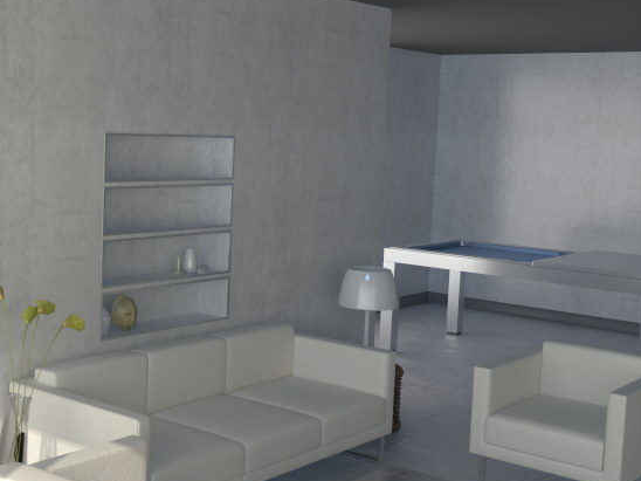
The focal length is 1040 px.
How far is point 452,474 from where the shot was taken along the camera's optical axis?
539 cm

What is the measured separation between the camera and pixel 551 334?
369 inches

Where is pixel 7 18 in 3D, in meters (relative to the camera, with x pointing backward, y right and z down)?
(-4.24, -1.31, -0.93)

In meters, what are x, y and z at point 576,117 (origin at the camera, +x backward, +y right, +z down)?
(-9.74, 2.33, -1.13)

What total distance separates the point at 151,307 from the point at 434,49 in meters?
5.28

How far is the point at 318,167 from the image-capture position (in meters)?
6.16

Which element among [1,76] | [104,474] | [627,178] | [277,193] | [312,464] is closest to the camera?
[104,474]

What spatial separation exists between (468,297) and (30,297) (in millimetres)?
6596

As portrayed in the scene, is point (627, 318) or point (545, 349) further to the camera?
point (627, 318)

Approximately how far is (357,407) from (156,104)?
1.80 meters

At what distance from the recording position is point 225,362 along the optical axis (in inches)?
207

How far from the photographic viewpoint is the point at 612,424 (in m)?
4.83

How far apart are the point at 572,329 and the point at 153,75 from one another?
5839 millimetres

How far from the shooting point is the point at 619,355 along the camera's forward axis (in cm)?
540

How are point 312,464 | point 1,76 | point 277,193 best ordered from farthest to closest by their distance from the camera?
point 277,193, point 312,464, point 1,76

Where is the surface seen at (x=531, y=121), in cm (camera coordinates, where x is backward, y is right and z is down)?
(-999, 198, -113)

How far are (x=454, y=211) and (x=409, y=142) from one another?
0.88m

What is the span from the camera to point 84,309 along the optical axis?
4760mm

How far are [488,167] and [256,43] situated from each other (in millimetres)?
5098

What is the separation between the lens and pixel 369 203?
664 cm

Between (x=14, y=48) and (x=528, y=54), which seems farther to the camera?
(x=528, y=54)

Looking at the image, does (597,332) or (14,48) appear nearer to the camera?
(14,48)

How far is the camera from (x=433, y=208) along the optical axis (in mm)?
10654
